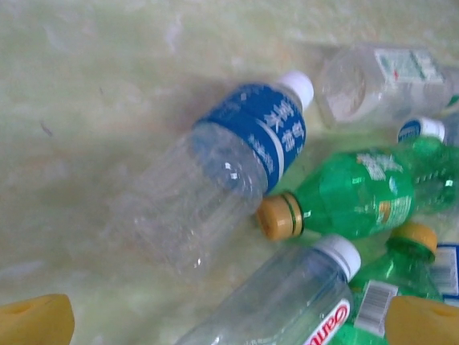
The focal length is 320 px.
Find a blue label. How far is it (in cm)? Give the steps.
Pixel: (257, 112)
Opposite edges: (228, 97), (293, 159)
Apparent size = √((293 - 228)² + (159 - 97)²) = 90 px
Actual size ≈ 5.5 cm
Depth = focal length × actual size / apparent size = 320 × 5.5 / 90 = 19.6 cm
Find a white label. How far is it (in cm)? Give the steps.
Pixel: (380, 293)
Opposite edges: (368, 331), (384, 283)
Apparent size = √((384 - 368)² + (331 - 283)²) = 51 px
Actual size ≈ 3.0 cm
Depth = focal length × actual size / apparent size = 320 × 3.0 / 51 = 18.8 cm
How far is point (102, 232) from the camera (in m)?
0.192
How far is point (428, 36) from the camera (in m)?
0.377
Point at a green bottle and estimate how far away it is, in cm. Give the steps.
Pixel: (363, 193)
Opposite edges: (358, 151), (374, 232)
Apparent size = √((374 - 358)² + (232 - 151)²) = 83 px
Actual size ≈ 5.5 cm
Depth = focal length × actual size / apparent size = 320 × 5.5 / 83 = 21.2 cm
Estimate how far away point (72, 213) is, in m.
0.190
